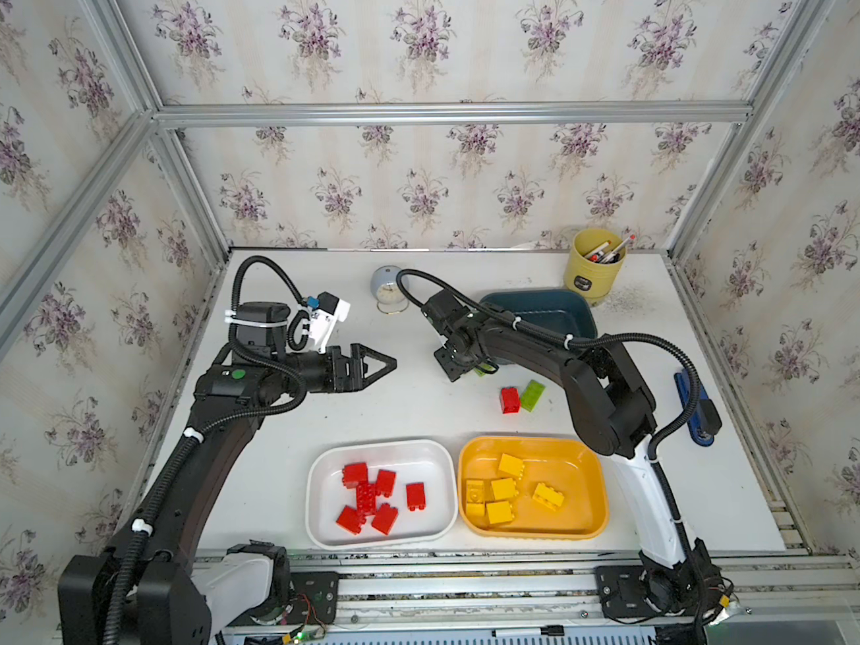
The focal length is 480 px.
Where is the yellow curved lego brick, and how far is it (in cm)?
(474, 491), 85.1 cm
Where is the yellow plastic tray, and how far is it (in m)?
(511, 488), 0.829 m
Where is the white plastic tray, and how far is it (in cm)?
(358, 494), 81.4 cm
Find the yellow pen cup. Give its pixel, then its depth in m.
(597, 257), 1.082 m
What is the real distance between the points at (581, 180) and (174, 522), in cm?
104.5
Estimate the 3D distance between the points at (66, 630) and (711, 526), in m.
0.891
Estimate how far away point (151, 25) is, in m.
0.901
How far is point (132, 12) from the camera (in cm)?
89.0
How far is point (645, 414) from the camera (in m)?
0.603
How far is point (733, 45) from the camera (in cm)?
91.8
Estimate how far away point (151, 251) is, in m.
0.985
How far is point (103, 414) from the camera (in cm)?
82.5
